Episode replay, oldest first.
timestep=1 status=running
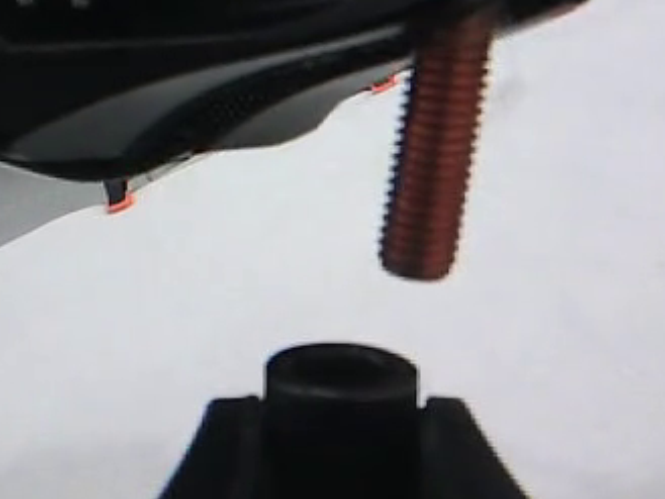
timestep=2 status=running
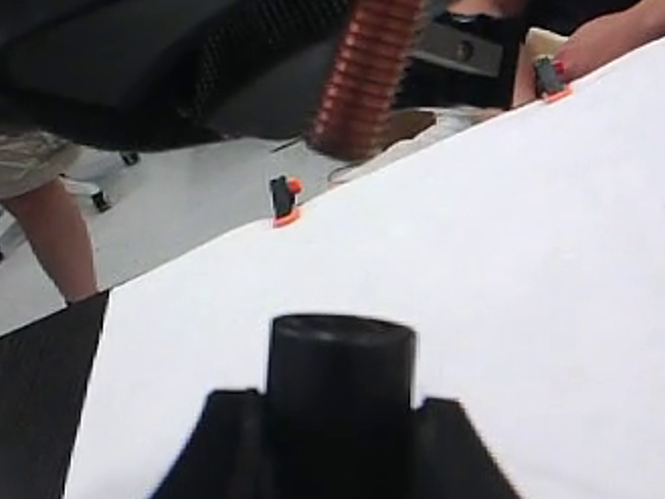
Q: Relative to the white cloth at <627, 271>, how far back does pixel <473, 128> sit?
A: About 8.0 inches
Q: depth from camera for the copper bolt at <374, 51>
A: About 4.1 inches
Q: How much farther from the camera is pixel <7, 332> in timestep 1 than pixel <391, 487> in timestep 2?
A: 18.1 inches
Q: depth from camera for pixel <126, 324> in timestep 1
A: About 21.0 inches
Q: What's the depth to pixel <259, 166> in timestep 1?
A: About 25.4 inches
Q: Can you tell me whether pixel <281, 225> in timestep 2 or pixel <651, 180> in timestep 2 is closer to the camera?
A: Pixel <651, 180> in timestep 2
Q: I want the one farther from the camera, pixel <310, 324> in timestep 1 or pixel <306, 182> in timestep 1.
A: Pixel <306, 182> in timestep 1
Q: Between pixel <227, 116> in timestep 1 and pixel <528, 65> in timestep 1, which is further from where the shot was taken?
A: Pixel <528, 65> in timestep 1
